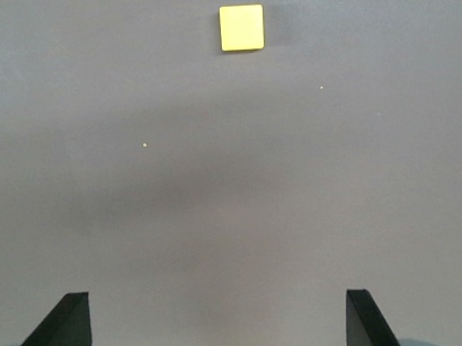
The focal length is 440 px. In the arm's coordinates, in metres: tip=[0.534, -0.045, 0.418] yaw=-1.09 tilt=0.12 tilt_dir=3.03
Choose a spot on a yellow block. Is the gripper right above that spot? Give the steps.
Yellow block: at (240, 20)
Spot straight below the gripper: (257, 116)
Offset right in the picture ~ -0.017 m
Offset up in the picture ~ 0.119 m
Picture right, in the arm's axes = (cos(yaw), sin(yaw)) = (cos(-1.09), sin(-1.09)) = (0.462, -0.887)
Picture up, in the arm's axes = (-sin(yaw), cos(yaw)) = (0.887, 0.462)
Move = offset right * picture right + offset up * picture up = -0.017 * (0.462, -0.887) + 0.119 * (0.887, 0.462) = (0.098, 0.070) m
Goal = tip + move = (0.534, -0.045) + (0.098, 0.070) = (0.632, 0.025) m
Distance to move = sqrt(0.098**2 + 0.070**2) = 0.120 m
Lined up (within 0.02 m)? 0.120 >= 0.02, so no
